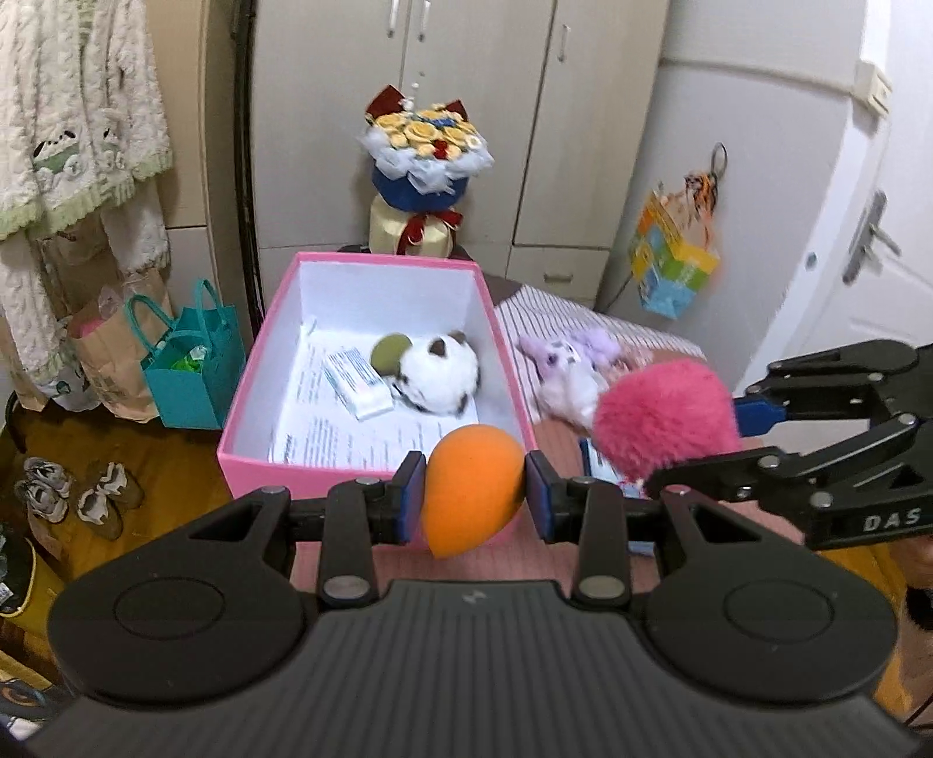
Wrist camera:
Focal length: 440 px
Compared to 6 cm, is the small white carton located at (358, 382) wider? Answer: nope
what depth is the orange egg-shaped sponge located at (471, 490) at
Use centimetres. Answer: 13.3
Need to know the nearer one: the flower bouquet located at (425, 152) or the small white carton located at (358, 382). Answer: small white carton
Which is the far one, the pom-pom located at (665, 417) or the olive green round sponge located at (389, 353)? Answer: olive green round sponge
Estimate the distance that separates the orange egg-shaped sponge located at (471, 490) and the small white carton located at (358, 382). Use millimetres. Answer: 309
